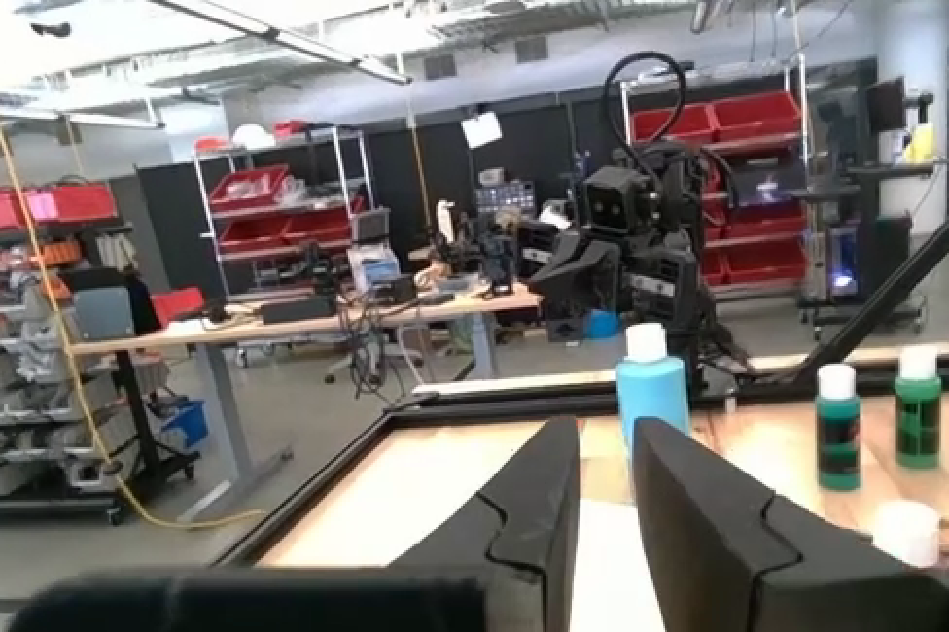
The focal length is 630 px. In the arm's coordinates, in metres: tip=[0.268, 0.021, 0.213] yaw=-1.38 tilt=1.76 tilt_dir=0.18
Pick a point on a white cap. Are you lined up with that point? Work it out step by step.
White cap: pixel (922, 520)
Where the gripper would land if lowered straight down: below the image
Offset right in the image ≈ 0.192 m
Offset up in the image ≈ 0.235 m
Image right, in the arm's axes = (cos(yaw), sin(yaw)) = (cos(-1.38), sin(-1.38)) = (0.190, -0.982)
Image up, in the arm's axes = (-sin(yaw), cos(yaw)) = (0.982, 0.190)
Move = offset right × image right + offset up × image up = 0.192 × (0.190, -0.982) + 0.235 × (0.982, 0.190) = (0.267, -0.144) m
Goal = tip + move = (0.268, 0.021) + (0.267, -0.144) = (0.535, -0.123) m
Distance to move = √(0.267² + (-0.144)²) = 0.303 m
Lined up (within 0.02 m)? 0.303 ≥ 0.02, so no
